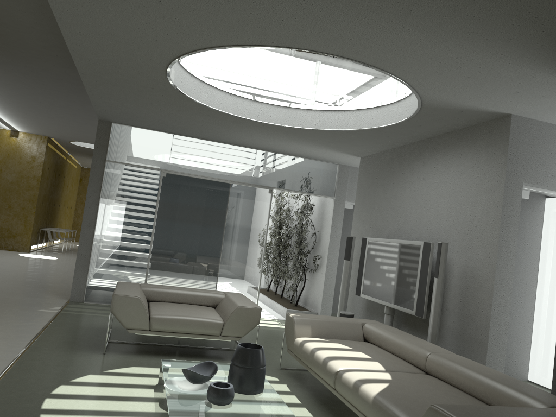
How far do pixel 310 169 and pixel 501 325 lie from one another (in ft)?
14.4

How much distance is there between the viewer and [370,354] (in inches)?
161

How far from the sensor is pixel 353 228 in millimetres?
7292

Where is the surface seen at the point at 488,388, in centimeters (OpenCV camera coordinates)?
(134, 115, 307)

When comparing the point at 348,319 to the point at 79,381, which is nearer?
the point at 79,381

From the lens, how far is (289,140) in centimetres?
687

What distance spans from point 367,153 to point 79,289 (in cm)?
467

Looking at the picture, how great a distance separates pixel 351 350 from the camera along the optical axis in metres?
4.13

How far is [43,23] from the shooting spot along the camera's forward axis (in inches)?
209

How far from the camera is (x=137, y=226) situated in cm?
728

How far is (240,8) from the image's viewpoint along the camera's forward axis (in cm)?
304

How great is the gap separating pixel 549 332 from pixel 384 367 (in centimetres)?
201

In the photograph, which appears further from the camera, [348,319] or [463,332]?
[348,319]

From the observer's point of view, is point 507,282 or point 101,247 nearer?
point 507,282

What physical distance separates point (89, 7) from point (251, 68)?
1871 mm

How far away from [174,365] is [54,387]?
865mm

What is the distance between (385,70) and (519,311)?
2.64 meters

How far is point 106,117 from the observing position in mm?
6942

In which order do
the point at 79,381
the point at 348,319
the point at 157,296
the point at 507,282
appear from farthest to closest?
the point at 157,296, the point at 348,319, the point at 507,282, the point at 79,381

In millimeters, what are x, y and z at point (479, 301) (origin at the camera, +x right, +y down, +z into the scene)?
(1856, 852, 4431)

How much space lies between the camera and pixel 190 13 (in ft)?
10.5

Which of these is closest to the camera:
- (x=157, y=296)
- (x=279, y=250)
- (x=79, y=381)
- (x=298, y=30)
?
(x=298, y=30)

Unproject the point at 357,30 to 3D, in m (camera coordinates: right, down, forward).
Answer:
(0.51, -1.16, 3.13)
